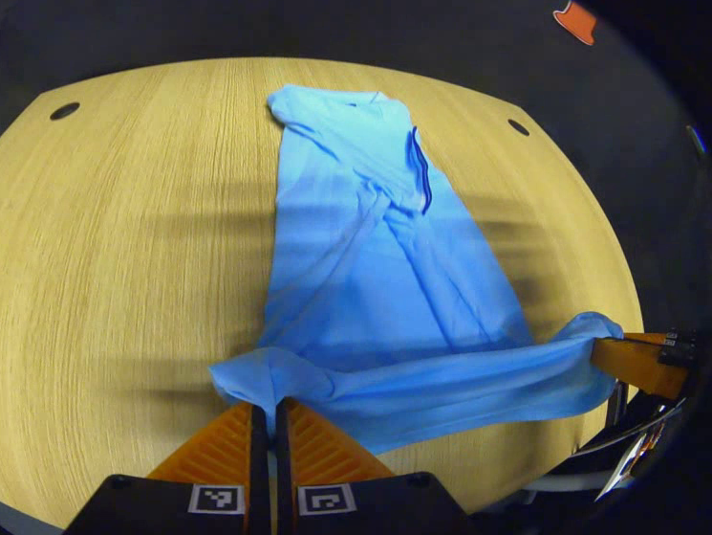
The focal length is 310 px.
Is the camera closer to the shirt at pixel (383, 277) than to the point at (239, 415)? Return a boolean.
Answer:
false
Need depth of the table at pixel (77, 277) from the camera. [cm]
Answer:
approximately 18.1 cm
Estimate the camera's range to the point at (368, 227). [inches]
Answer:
approximately 10.4 in
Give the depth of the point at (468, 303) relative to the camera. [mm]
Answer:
approximately 254 mm
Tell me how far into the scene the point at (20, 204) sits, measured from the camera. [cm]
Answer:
approximately 18.8 cm
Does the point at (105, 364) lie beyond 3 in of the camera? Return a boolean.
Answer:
true
